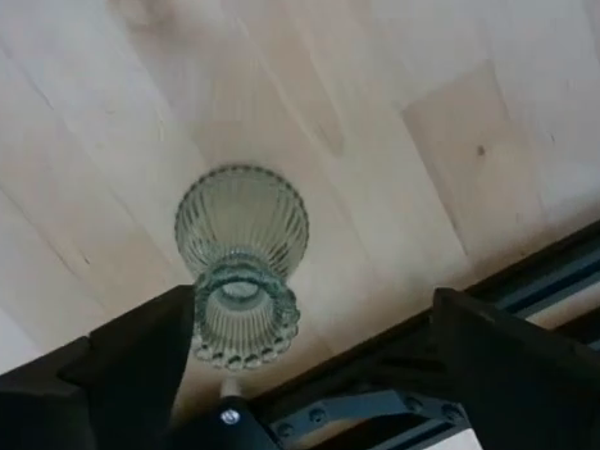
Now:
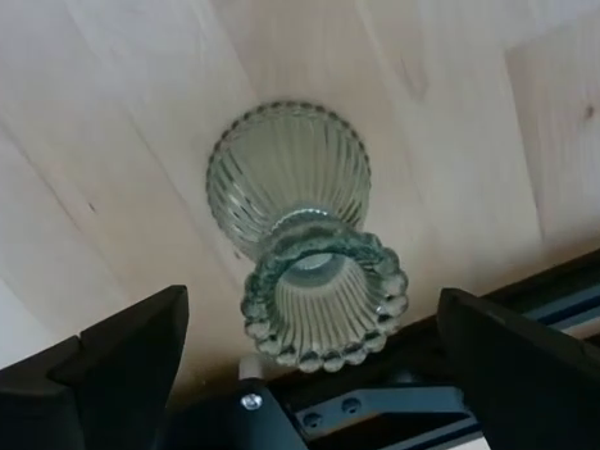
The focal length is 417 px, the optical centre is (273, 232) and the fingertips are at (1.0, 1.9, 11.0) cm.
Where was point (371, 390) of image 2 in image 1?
[331, 399]
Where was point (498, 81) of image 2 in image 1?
[400, 134]
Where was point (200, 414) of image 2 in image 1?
[188, 432]
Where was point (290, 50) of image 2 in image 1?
[230, 127]
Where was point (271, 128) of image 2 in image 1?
[219, 187]
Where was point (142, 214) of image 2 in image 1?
[127, 264]
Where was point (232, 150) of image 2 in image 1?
[191, 208]
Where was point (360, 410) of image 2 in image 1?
[325, 419]
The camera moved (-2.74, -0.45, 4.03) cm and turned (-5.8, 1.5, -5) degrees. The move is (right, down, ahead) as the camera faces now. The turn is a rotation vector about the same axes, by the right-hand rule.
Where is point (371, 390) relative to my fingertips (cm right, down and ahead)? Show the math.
Match in image 1: (331, 399)
Lens distortion: small
Without the rotation = (331, 399) rotated by (5.8, -1.5, 5) degrees = (306, 355)
Disparity in x = 306 − 371 = -65 px
Pixels from centre = 306 − 273 = 33 px
Depth = (focal length × move right − pixels from centre × move ahead) ÷ disparity = (417 × (-2.74) − 33 × 4.03) ÷ (-65) = (-1142.58 − 132.99) ÷ (-65) = -1275.57 ÷ (-65) = 19.6 cm
Right of the camera = (x − centre x) × depth ÷ focal length = (371 − 273) × 19.6 ÷ 417 = 4.6 cm
Down from the camera = (y − centre y) × depth ÷ focal length = (390 − 232) × 19.6 ÷ 417 = 7.4 cm
Offset = (right, down, depth) − fingertips = (4.6, 7.4, 19.6) − (1.0, 1.9, 11.0) = (3.6, 5.5, 8.6) cm
Is that point where the fingertips would close? no
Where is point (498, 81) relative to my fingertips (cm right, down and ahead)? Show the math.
Match in image 1: (400, 134)
Lens distortion: small
Without the rotation = (400, 134) rotated by (5.8, -1.5, 5) degrees = (402, 101)
Disparity in x = 402 − 498 = -96 px
Pixels from centre = 402 − 273 = 129 px
Depth = (focal length × move right − pixels from centre × move ahead) ÷ disparity = (417 × (-2.74) − 129 × 4.03) ÷ (-96) = (-1142.58 − 519.87) ÷ (-96) = -1662.45 ÷ (-96) = 17.3 cm
Right of the camera ≈ 9.5 cm
Down from the camera ≈ -6.4 cm
Offset = (right, down, depth) − fingertips = (9.5, -6.4, 17.3) − (1.0, 1.9, 11.0) = (8.5, -8.3, 6.3) cm
Is that point where the fingertips would close? no
